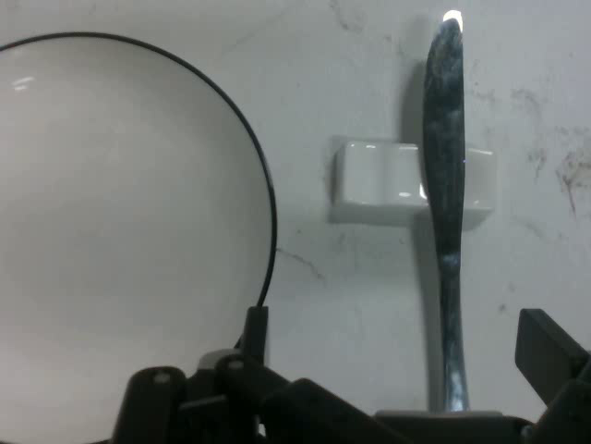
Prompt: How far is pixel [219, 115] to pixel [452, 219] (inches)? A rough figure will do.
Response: The distance is about 5 inches.

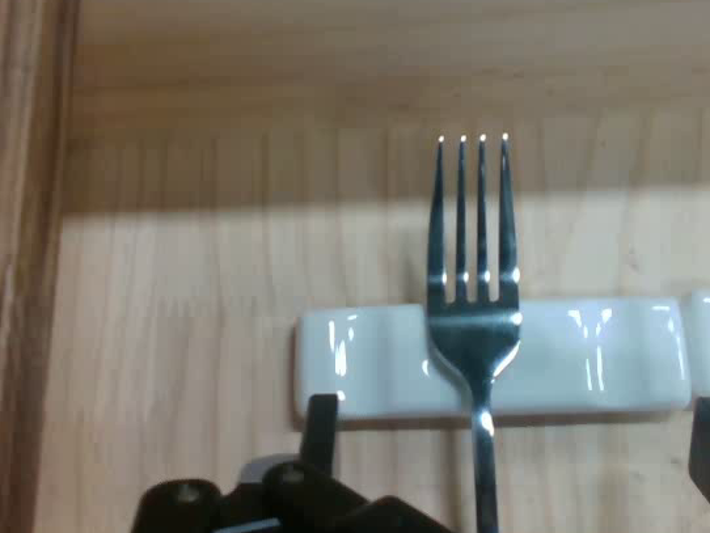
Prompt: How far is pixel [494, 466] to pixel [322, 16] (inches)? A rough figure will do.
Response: The distance is about 5 inches.

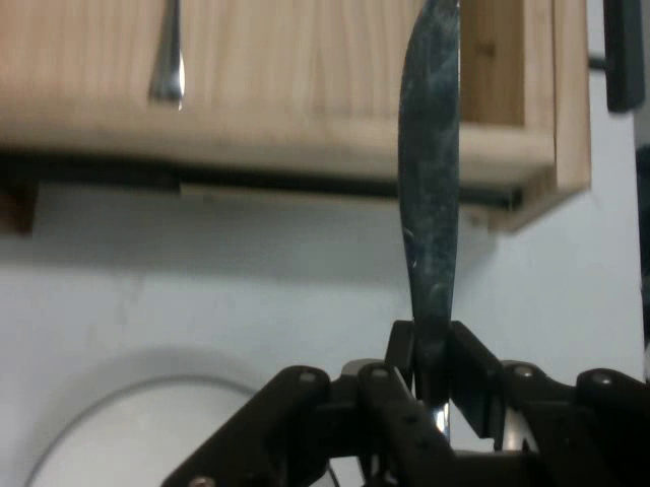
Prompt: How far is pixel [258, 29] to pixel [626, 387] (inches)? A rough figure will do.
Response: The distance is about 13 inches.

